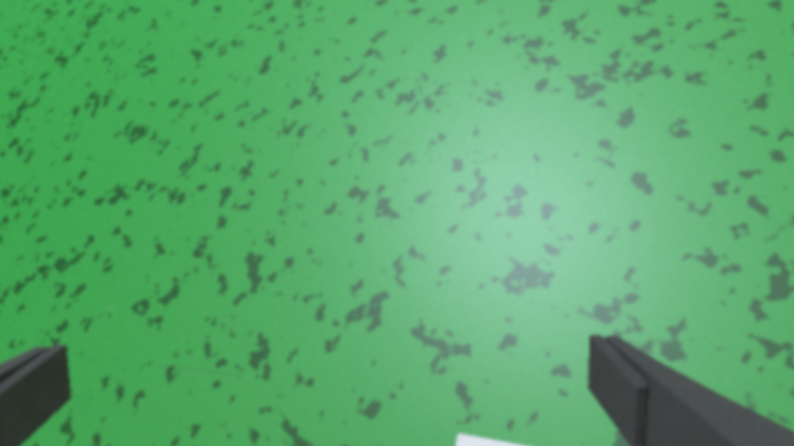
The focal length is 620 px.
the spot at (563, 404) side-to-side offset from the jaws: right 5 centimeters
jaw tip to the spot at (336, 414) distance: 6 centimeters
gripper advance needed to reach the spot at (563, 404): 3 centimeters
